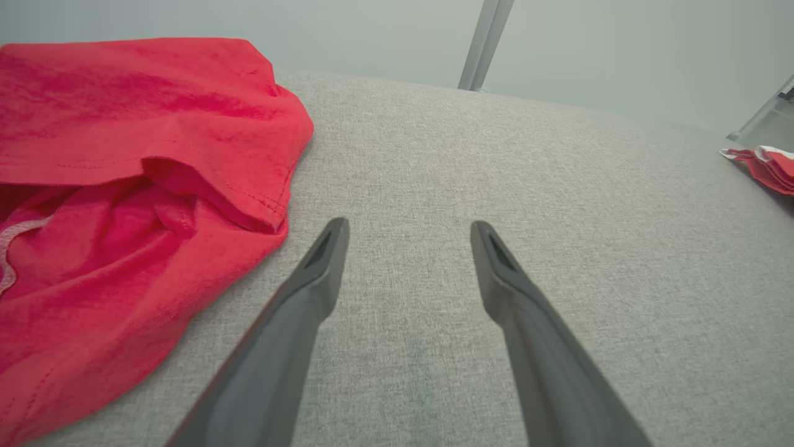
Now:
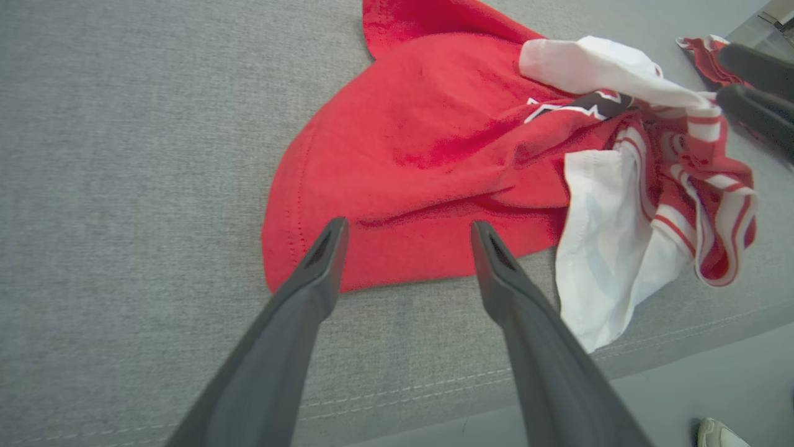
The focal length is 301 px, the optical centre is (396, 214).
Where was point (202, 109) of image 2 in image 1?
hidden
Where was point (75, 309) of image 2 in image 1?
out of view
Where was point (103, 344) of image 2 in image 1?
out of view
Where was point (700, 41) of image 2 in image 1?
[749, 152]
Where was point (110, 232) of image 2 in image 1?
out of view
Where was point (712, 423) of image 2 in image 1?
out of view
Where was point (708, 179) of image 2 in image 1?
out of view
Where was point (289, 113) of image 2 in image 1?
[366, 340]
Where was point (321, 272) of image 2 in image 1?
on the gripper
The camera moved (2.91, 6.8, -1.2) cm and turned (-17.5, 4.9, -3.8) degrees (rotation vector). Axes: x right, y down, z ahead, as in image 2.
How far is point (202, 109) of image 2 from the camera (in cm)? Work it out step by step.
In image 1: hidden, so can't triangulate
Depth ≈ 15.0 cm
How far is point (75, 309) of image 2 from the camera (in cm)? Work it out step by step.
In image 1: out of view, so can't triangulate
Depth ≈ 11.3 cm
